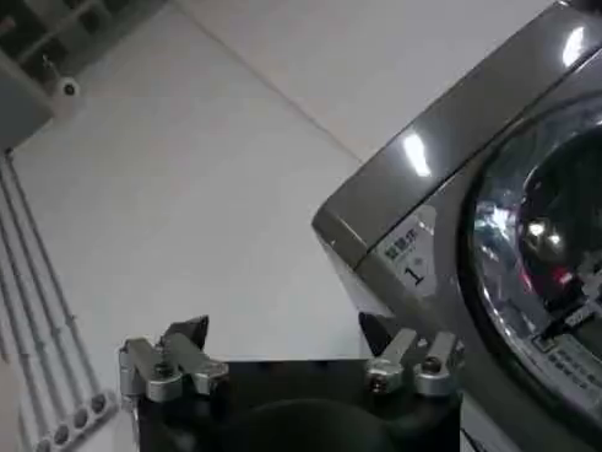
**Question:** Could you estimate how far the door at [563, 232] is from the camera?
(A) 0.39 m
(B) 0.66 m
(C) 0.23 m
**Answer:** (B)

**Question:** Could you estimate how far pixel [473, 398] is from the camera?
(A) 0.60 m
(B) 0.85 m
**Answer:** (A)

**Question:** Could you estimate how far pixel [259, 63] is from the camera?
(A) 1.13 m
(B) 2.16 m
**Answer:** (B)

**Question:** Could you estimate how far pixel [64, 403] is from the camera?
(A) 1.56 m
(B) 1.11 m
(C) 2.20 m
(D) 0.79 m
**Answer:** (A)

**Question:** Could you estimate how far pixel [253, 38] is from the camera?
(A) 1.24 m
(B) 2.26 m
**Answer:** (B)

